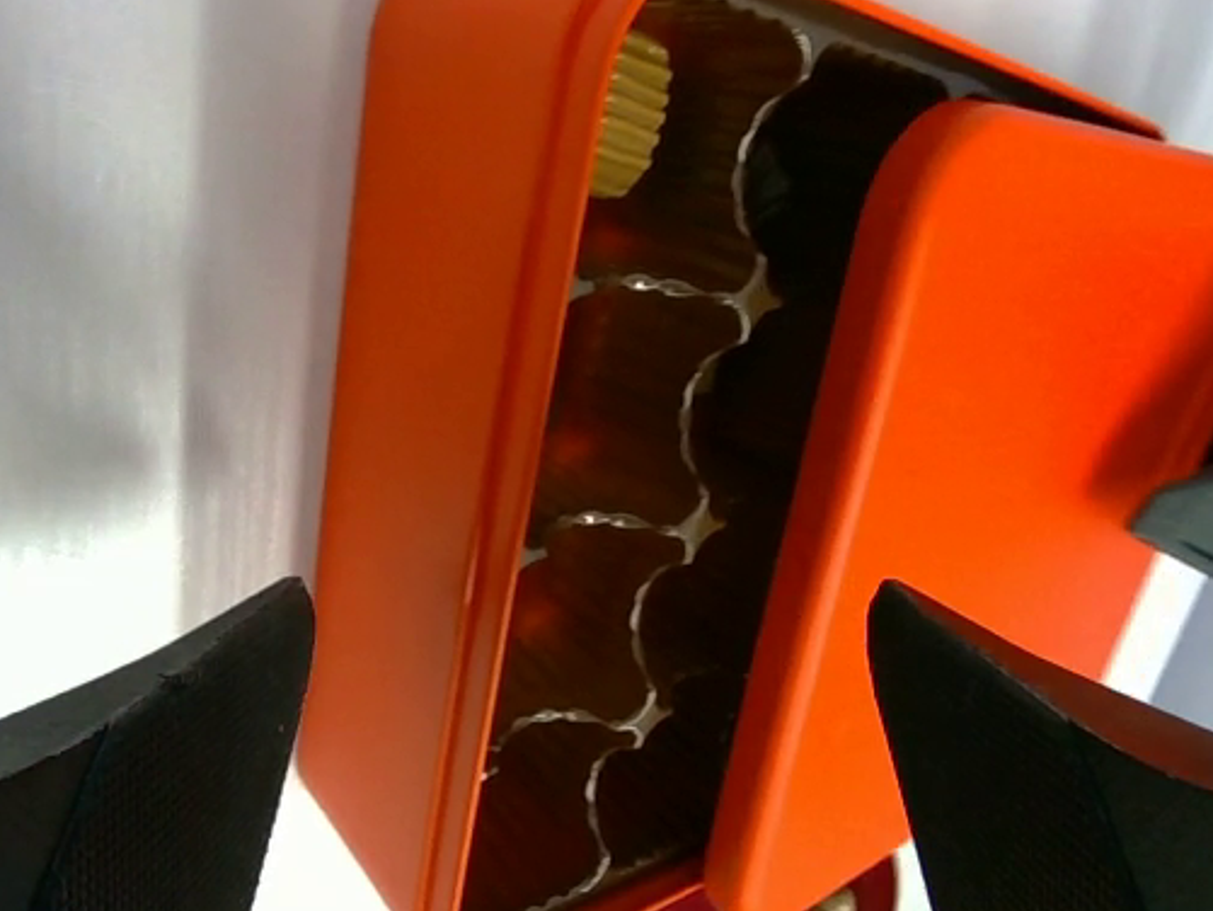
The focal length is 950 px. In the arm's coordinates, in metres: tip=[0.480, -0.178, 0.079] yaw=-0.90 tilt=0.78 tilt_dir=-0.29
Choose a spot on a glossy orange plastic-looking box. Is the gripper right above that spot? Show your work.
Glossy orange plastic-looking box: at (911, 308)
Spot straight below the gripper: (399, 471)
Gap right in the image ~ 0.059 m
Gap up in the image ~ 0.039 m
Image right, in the arm's axes = (cos(yaw), sin(yaw)) = (cos(-0.90), sin(-0.90)) = (0.622, -0.783)
Image up, in the arm's axes = (-sin(yaw), cos(yaw)) = (0.783, 0.622)
Move = gap right * image right + gap up * image up = 0.059 * (0.622, -0.783) + 0.039 * (0.783, 0.622) = (0.067, -0.022) m
Goal = tip + move = (0.480, -0.178) + (0.067, -0.022) = (0.547, -0.200) m
Distance to move = sqrt(0.067**2 + (-0.022)**2) = 0.071 m
Lined up (within 0.02 m)? 0.071 >= 0.02, so no
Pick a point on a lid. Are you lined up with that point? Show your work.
Lid: at (1061, 284)
Spot straight below the gripper: (399, 471)
Gap right in the image ~ 0.105 m
Gap up in the image ~ 0.037 m
Image right, in the arm's axes = (cos(yaw), sin(yaw)) = (cos(-0.90), sin(-0.90)) = (0.622, -0.783)
Image up, in the arm's axes = (-sin(yaw), cos(yaw)) = (0.783, 0.622)
Move = gap right * image right + gap up * image up = 0.105 * (0.622, -0.783) + 0.037 * (0.783, 0.622) = (0.094, -0.059) m
Goal = tip + move = (0.480, -0.178) + (0.094, -0.059) = (0.574, -0.237) m
Distance to move = sqrt(0.094**2 + (-0.059)**2) = 0.111 m
Lined up (within 0.02 m)? 0.111 >= 0.02, so no
